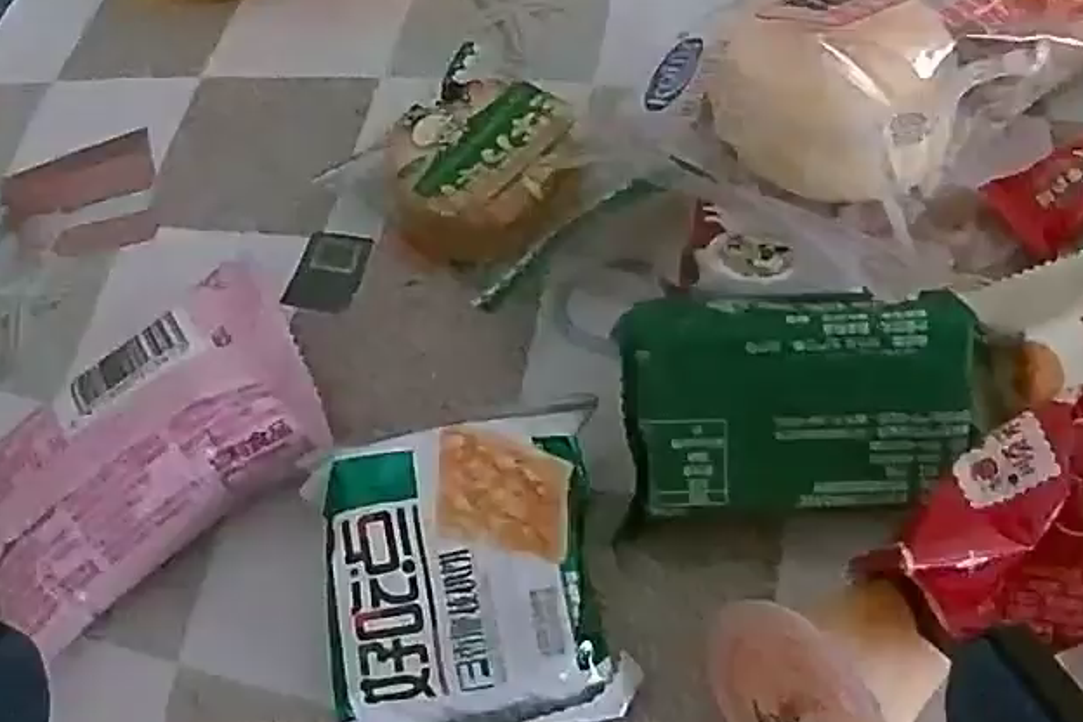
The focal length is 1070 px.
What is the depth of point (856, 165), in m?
0.198
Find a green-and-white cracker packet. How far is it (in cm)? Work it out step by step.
Position in the image: (460, 587)
Edges: (330, 618), (586, 574)
Apparent size = sqrt((586 - 330)^2 + (618 - 574)^2) = 260 px
Actual size ≈ 5.3 cm
Depth = focal length * actual size / apparent size = 1070 * 5.3 / 260 = 21.8 cm
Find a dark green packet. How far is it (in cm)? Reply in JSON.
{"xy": [750, 406], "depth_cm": 21.0}
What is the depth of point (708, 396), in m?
0.211
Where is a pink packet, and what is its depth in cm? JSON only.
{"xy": [200, 415], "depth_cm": 23.5}
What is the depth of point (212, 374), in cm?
24.1
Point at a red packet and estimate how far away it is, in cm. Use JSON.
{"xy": [1078, 188], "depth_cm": 23.8}
